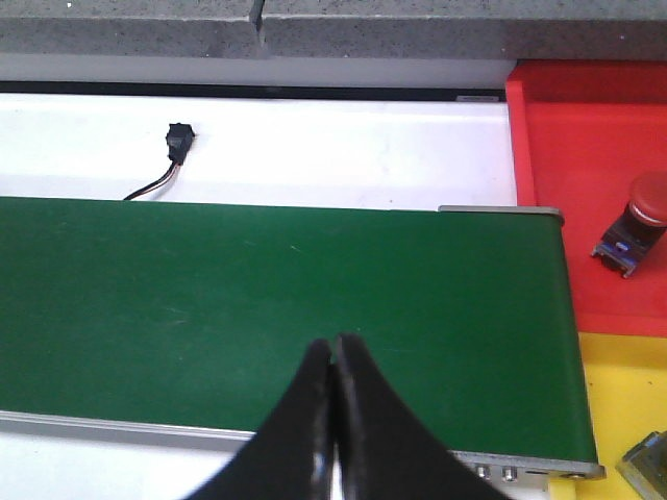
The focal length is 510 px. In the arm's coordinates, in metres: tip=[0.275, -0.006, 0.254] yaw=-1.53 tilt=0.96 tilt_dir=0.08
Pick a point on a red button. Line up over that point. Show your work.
Red button: pixel (649, 186)
Spot straight below the gripper: (367, 497)
Error right in the image ≈ 0.187 m
Error up in the image ≈ 0.170 m
Image right, in the arm's axes = (cos(yaw), sin(yaw)) = (cos(-1.53), sin(-1.53)) = (0.041, -0.999)
Image up, in the arm's axes = (-sin(yaw), cos(yaw)) = (0.999, 0.041)
Move = error right · image right + error up · image up = 0.187 · (0.041, -0.999) + 0.170 · (0.999, 0.041) = (0.177, -0.180) m
Goal = tip + move = (0.275, -0.006) + (0.177, -0.180) = (0.452, -0.186) m
Distance to move = √(0.177² + (-0.180)²) = 0.252 m
Lined up before moving (within 0.02 m)? 0.252 ≥ 0.02, so no
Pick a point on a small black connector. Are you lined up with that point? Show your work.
Small black connector: pixel (181, 134)
Spot straight below the gripper: (367, 497)
Error right in the image ≈ -0.153 m
Error up in the image ≈ 0.305 m
Image right, in the arm's axes = (cos(yaw), sin(yaw)) = (cos(-1.53), sin(-1.53)) = (0.041, -0.999)
Image up, in the arm's axes = (-sin(yaw), cos(yaw)) = (0.999, 0.041)
Move = error right · image right + error up · image up = -0.153 · (0.041, -0.999) + 0.305 · (0.999, 0.041) = (0.298, 0.165) m
Goal = tip + move = (0.275, -0.006) + (0.298, 0.165) = (0.573, 0.159) m
Distance to move = √(0.298² + 0.165²) = 0.341 m
Lined up (within 0.02 m)? 0.341 ≥ 0.02, so no
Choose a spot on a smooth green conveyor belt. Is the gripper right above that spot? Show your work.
Smooth green conveyor belt: pixel (158, 313)
Spot straight below the gripper: (367, 497)
Error right in the image ≈ -0.122 m
Error up in the image ≈ 0.104 m
Image right, in the arm's axes = (cos(yaw), sin(yaw)) = (cos(-1.53), sin(-1.53)) = (0.041, -0.999)
Image up, in the arm's axes = (-sin(yaw), cos(yaw)) = (0.999, 0.041)
Move = error right · image right + error up · image up = -0.122 · (0.041, -0.999) + 0.104 · (0.999, 0.041) = (0.099, 0.126) m
Goal = tip + move = (0.275, -0.006) + (0.099, 0.126) = (0.374, 0.120) m
Distance to move = √(0.099² + 0.126²) = 0.160 m
Lined up (within 0.02 m)? 0.160 ≥ 0.02, so no
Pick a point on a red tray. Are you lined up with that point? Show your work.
Red tray: pixel (589, 120)
Spot straight below the gripper: (367, 497)
Error right in the image ≈ 0.210 m
Error up in the image ≈ 0.301 m
Image right, in the arm's axes = (cos(yaw), sin(yaw)) = (cos(-1.53), sin(-1.53)) = (0.041, -0.999)
Image up, in the arm's axes = (-sin(yaw), cos(yaw)) = (0.999, 0.041)
Move = error right · image right + error up · image up = 0.210 · (0.041, -0.999) + 0.301 · (0.999, 0.041) = (0.309, -0.197) m
Goal = tip + move = (0.275, -0.006) + (0.309, -0.197) = (0.584, -0.203) m
Distance to move = √(0.309² + (-0.197)²) = 0.366 m
Lined up (within 0.02 m)? 0.366 ≥ 0.02, so no
